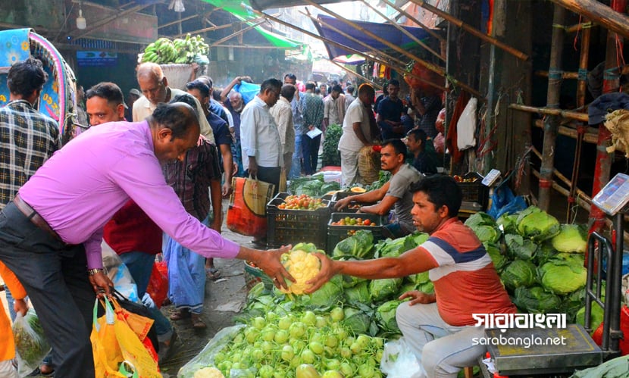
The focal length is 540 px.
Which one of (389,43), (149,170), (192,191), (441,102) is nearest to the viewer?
(149,170)

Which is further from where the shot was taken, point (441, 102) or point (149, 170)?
point (441, 102)

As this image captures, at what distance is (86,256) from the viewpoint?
3166 mm

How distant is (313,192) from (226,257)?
5393mm

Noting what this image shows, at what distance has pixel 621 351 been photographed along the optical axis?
8.13 feet

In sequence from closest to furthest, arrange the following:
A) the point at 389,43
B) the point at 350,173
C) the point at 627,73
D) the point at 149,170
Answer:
the point at 149,170 < the point at 627,73 < the point at 389,43 < the point at 350,173

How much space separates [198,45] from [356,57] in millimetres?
8622

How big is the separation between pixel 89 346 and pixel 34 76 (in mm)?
2154

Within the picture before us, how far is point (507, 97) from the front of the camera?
5699 millimetres

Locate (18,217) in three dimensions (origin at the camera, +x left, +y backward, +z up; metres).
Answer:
(1.53, -2.80, -0.15)

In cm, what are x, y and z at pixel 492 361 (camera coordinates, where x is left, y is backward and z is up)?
(-86, -261, -83)

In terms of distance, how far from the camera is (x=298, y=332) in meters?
3.16

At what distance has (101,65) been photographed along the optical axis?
40.9ft

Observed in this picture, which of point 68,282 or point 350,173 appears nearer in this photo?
point 68,282

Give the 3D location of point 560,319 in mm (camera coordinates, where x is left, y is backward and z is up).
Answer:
(-1449, -3191, -768)

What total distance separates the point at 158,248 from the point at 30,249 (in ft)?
4.62

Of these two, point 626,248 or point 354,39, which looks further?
point 354,39

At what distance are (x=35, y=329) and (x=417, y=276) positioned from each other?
8.77 feet

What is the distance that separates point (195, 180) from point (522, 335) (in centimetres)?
289

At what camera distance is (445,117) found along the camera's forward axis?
8.03m

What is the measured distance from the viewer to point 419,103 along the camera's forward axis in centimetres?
1044

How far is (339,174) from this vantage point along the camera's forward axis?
9766 mm

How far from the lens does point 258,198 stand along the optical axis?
6.44 m
